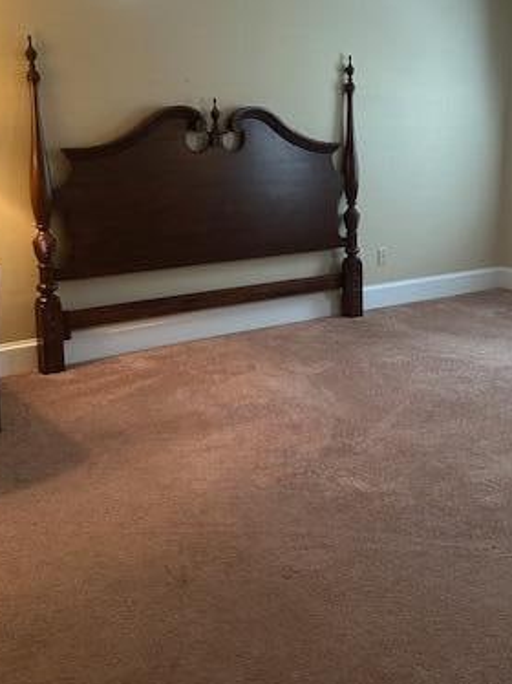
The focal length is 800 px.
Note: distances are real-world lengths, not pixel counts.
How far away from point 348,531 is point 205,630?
0.65 metres

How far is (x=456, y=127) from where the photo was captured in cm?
555

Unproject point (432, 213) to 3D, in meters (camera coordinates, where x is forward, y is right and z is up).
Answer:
(5.62, 1.26, 0.92)

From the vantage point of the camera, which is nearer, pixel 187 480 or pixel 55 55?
pixel 187 480

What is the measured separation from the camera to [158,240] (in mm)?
4371

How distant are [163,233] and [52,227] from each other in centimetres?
60

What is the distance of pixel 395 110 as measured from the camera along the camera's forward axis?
5.21m

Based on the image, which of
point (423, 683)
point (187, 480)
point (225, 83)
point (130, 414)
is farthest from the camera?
point (225, 83)

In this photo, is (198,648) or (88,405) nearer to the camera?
(198,648)

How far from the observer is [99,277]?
4286 mm

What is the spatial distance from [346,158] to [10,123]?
2068 millimetres

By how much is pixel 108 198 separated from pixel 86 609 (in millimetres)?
2403

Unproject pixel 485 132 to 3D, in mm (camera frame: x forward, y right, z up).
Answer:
(5737, 1694, 1542)

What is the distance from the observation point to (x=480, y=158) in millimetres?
5762

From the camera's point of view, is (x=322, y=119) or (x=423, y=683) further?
(x=322, y=119)

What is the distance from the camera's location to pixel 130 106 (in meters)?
4.23

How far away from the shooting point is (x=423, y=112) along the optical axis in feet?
17.6

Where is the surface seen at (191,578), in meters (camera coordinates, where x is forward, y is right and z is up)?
(2.43, -0.19, -0.68)

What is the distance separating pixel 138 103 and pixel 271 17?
1002 millimetres

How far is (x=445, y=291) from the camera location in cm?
581

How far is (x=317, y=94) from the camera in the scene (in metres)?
4.86

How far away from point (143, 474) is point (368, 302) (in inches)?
107

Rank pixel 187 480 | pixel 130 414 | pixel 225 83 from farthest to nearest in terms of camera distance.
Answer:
pixel 225 83 → pixel 130 414 → pixel 187 480
